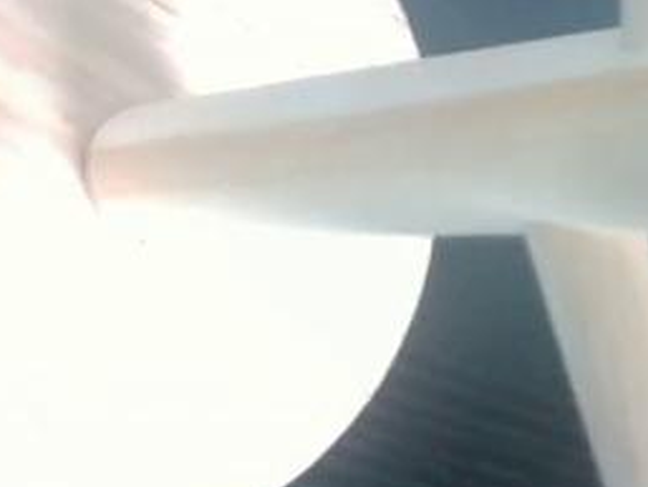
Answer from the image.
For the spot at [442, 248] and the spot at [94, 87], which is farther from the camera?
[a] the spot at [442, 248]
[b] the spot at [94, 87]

[a] the spot at [442, 248]

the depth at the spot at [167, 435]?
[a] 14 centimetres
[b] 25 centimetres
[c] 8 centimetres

[b] 25 centimetres

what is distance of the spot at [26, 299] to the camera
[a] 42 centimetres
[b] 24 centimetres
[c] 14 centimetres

[b] 24 centimetres

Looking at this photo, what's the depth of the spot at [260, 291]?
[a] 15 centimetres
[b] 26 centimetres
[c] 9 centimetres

[b] 26 centimetres

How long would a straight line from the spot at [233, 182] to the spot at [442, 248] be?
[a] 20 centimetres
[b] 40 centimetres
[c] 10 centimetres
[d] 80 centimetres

[c] 10 centimetres

